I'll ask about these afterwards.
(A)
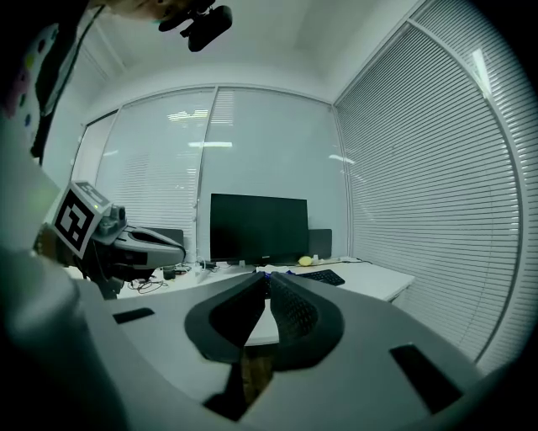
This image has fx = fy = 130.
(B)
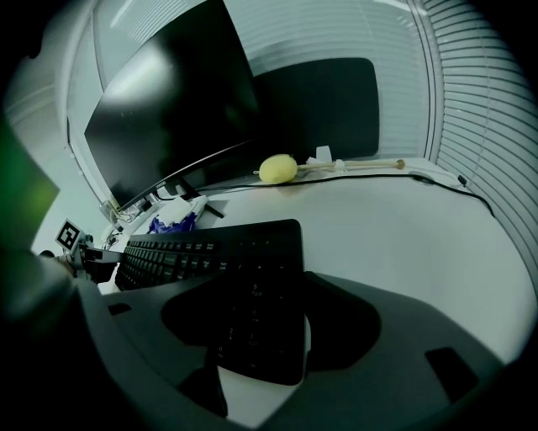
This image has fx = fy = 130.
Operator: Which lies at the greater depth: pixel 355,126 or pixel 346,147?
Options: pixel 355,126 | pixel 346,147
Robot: pixel 346,147
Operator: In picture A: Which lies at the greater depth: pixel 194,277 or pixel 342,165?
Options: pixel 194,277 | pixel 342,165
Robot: pixel 342,165
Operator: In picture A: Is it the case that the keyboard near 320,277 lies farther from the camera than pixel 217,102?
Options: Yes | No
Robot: No
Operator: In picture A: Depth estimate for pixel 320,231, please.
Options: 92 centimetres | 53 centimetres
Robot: 92 centimetres
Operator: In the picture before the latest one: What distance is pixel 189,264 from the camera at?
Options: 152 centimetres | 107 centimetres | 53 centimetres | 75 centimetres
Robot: 75 centimetres
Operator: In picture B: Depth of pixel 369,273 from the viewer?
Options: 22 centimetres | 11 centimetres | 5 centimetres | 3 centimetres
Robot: 11 centimetres
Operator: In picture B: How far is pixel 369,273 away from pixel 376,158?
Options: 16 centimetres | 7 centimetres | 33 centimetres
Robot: 33 centimetres
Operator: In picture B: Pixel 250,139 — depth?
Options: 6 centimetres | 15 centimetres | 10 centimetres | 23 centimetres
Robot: 23 centimetres
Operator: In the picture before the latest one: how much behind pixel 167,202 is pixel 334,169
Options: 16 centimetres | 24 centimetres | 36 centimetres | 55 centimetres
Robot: 24 centimetres
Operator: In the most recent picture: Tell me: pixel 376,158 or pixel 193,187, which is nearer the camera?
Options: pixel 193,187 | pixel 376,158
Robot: pixel 376,158
